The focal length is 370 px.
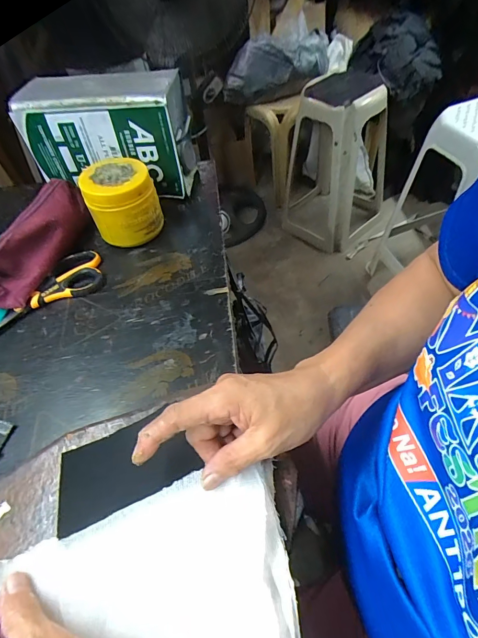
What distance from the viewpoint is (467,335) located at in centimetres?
21.7

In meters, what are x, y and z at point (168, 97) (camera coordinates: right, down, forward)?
(-0.098, -0.306, 0.509)

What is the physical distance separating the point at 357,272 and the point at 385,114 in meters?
0.599

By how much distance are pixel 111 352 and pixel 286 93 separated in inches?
53.00

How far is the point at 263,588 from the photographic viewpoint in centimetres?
24.3

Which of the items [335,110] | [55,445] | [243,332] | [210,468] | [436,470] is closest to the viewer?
[436,470]

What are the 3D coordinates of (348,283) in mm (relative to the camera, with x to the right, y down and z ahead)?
(421, -136, 1409)

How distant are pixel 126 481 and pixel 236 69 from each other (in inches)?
60.54

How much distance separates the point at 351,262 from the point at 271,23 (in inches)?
37.16

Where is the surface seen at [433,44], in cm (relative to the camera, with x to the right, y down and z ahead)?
(69.3, -97.4, 131.1)

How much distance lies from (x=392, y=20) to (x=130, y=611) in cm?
174.4

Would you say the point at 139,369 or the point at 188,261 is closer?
the point at 139,369

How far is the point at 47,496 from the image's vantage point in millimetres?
309

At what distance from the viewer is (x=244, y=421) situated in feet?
0.861

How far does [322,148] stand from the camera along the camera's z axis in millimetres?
1502

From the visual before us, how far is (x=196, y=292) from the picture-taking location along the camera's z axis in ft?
1.529

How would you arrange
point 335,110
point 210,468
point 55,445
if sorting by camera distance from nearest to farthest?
point 210,468 → point 55,445 → point 335,110

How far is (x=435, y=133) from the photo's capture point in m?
0.936

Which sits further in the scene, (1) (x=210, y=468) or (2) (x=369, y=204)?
(2) (x=369, y=204)

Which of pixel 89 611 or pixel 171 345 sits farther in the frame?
pixel 171 345

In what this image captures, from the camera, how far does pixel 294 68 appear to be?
52.50 inches

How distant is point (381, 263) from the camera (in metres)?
1.405

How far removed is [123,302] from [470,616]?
1.409ft
